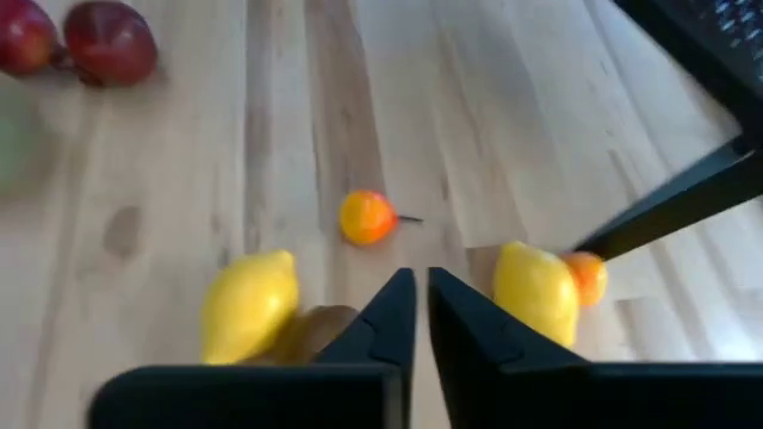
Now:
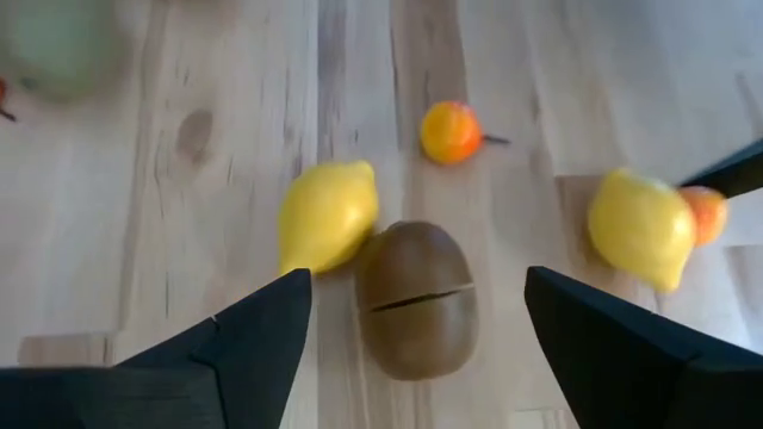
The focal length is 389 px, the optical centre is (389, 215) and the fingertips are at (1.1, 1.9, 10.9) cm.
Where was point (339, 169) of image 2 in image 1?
[259, 262]
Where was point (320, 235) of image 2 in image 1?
[240, 327]
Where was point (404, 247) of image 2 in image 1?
[320, 333]
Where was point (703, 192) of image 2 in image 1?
[586, 257]
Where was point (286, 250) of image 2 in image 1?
[207, 345]
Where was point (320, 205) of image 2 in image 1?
[240, 299]
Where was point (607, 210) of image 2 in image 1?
[506, 280]
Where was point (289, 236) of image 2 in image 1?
[209, 331]
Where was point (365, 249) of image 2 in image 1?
[285, 335]
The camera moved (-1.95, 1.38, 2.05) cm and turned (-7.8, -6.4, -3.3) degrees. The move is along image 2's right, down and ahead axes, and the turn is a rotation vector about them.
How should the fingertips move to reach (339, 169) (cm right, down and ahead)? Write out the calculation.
In image 1: (259, 262)
Lens distortion: small
Without the rotation = (259, 262) rotated by (7.8, 6.4, 3.3) degrees = (306, 202)
Shift in x = 306 - 339 = -33 px
Pixels from centre = 306 - 389 = -83 px
Depth = (focal length * move right - pixels from centre * move ahead) / shift = (389 * (-1.95) - (-83) * 2.05) / (-33) = (-758.55 - (-170.15)) / (-33) = -588.4 / (-33) = 17.8 cm
Right of the camera = (x - centre x) * depth / focal length = (339 - 389) * 17.8 / 389 = -2.3 cm
Down from the camera = (y - centre y) * depth / focal length = (169 - 215) * 17.8 / 389 = -2.1 cm
Offset = (right, down, depth) - fingertips = (-2.3, -2.1, 17.8) - (1.1, 1.9, 10.9) = (-3.4, -4.0, 6.9) cm
Between the fingers? no
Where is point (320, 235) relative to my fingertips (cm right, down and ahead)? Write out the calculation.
In image 1: (240, 327)
Lens distortion: small
Without the rotation = (240, 327) rotated by (7.8, 6.4, 3.3) degrees = (287, 262)
Shift in x = 287 - 320 = -33 px
Pixels from centre = 287 - 389 = -102 px
Depth = (focal length * move right - pixels from centre * move ahead) / shift = (389 * (-1.95) - (-102) * 2.05) / (-33) = (-758.55 - (-209.1)) / (-33) = -549.45 / (-33) = 16.7 cm
Right of the camera = (x - centre x) * depth / focal length = (320 - 389) * 16.7 / 389 = -3.0 cm
Down from the camera = (y - centre y) * depth / focal length = (235 - 215) * 16.7 / 389 = 0.9 cm
Offset = (right, down, depth) - fingertips = (-3.0, 0.9, 16.7) - (1.1, 1.9, 10.9) = (-4.1, -1.0, 5.8) cm
Between the fingers? no
